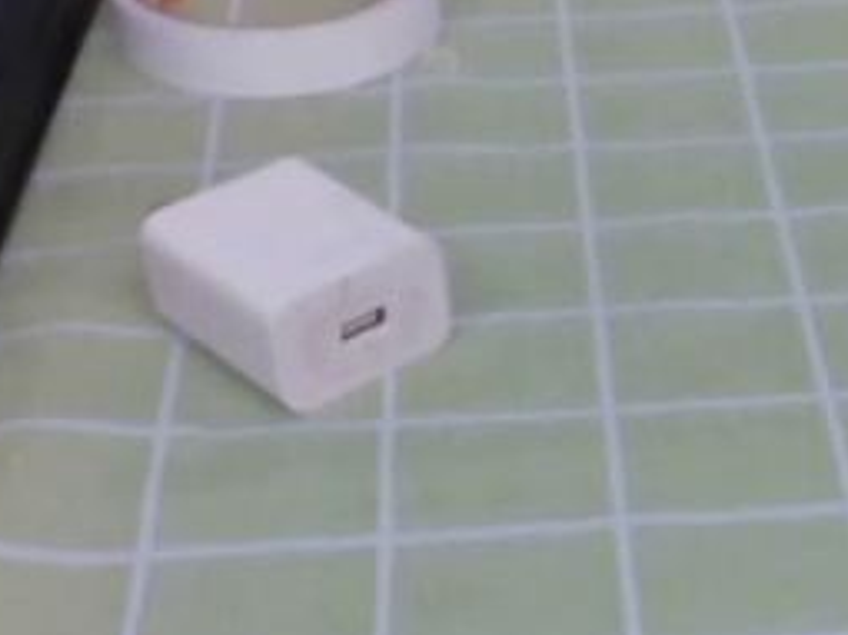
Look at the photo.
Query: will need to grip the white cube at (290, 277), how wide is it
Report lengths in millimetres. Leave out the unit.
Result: 62
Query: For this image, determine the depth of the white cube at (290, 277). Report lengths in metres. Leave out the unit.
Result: 0.426
